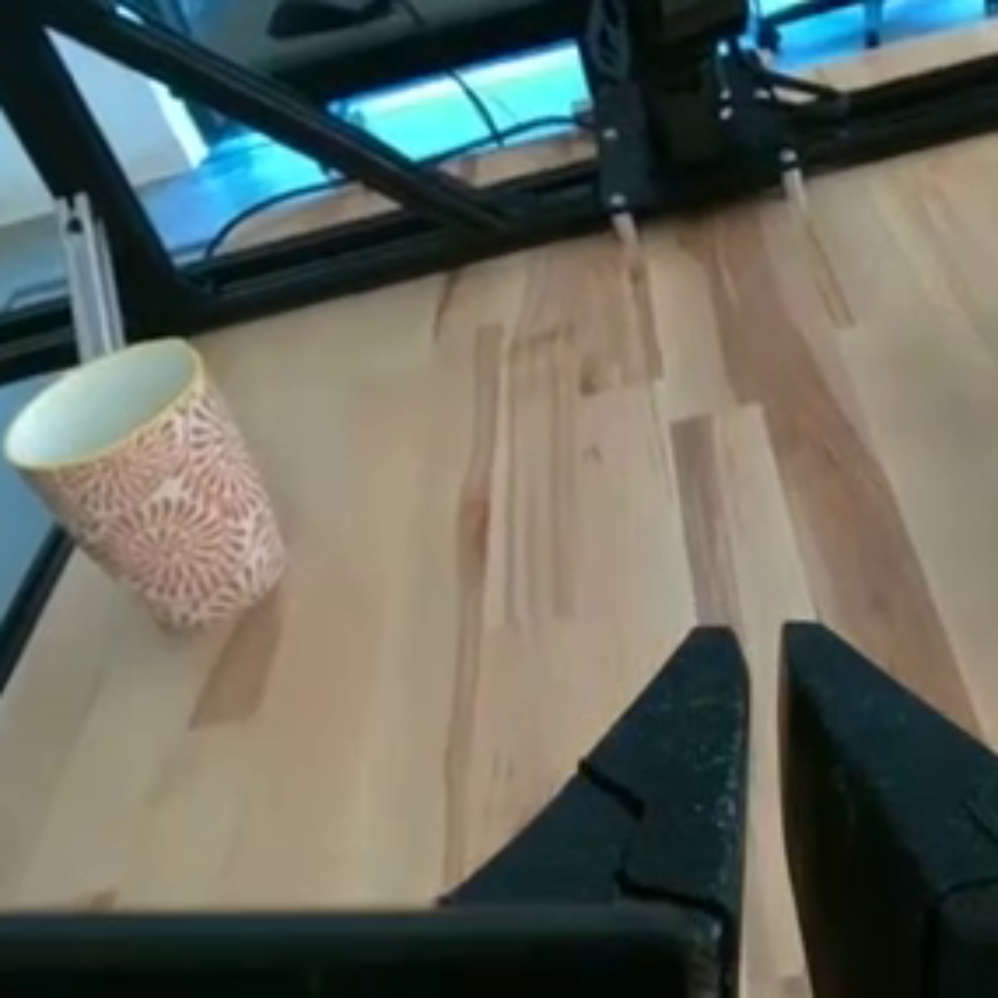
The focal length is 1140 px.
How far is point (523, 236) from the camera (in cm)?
72.1
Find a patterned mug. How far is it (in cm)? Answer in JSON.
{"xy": [131, 456], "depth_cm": 44.4}
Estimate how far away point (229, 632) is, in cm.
50.3
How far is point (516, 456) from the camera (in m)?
0.553
